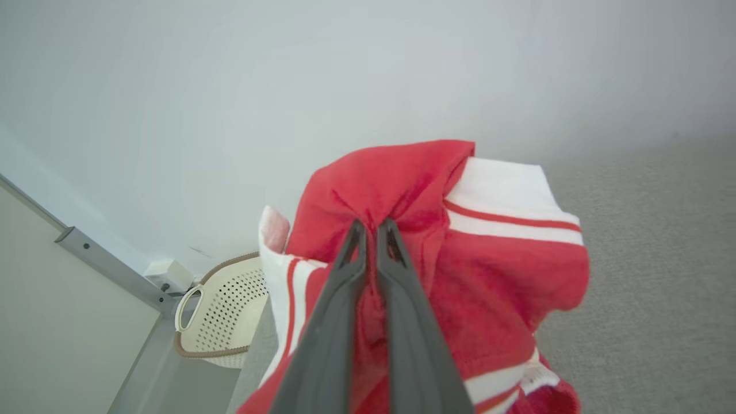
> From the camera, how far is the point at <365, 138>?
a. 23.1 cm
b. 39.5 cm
b
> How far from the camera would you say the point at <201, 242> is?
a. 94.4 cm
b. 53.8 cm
b
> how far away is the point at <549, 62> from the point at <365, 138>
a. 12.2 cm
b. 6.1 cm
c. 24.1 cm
c
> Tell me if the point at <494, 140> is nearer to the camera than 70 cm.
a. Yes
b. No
a
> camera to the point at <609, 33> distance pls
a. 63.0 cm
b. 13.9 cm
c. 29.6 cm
c
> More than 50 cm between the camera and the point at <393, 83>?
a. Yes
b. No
b
